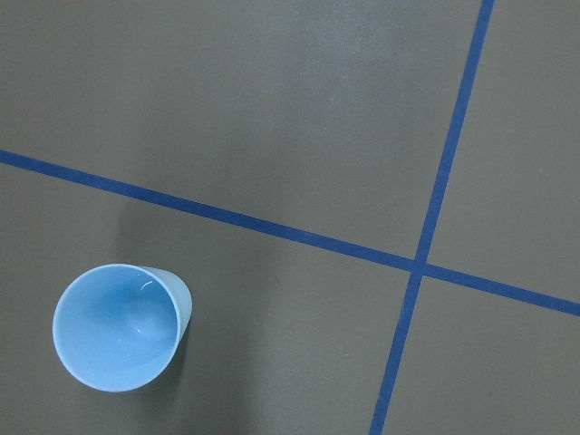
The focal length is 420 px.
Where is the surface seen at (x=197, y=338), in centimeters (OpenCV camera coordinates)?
(-7.5, 9.9, 33.6)

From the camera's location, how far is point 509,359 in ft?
1.115

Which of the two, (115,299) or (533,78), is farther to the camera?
(533,78)

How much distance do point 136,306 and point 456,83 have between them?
1.040ft

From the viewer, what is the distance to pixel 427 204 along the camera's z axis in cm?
34.2

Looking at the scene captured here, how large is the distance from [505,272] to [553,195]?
0.075 m

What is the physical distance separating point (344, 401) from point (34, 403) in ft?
0.815

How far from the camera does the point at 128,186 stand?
338 millimetres

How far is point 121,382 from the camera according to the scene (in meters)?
0.259

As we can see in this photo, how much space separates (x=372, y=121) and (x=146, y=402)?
0.291 m

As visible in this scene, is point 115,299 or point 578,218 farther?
point 578,218

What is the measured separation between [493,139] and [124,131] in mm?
302

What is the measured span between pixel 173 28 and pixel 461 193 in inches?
10.70

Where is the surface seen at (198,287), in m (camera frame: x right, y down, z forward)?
(-0.074, 0.058, 0.337)

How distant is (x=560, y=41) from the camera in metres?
0.347

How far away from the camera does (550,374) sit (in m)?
0.340

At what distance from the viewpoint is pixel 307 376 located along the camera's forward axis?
33.7cm

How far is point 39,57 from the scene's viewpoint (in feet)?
1.112

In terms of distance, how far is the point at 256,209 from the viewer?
339 mm

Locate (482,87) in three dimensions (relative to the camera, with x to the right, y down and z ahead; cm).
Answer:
(15.9, -10.6, 34.5)

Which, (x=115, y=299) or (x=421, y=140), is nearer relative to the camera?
(x=115, y=299)
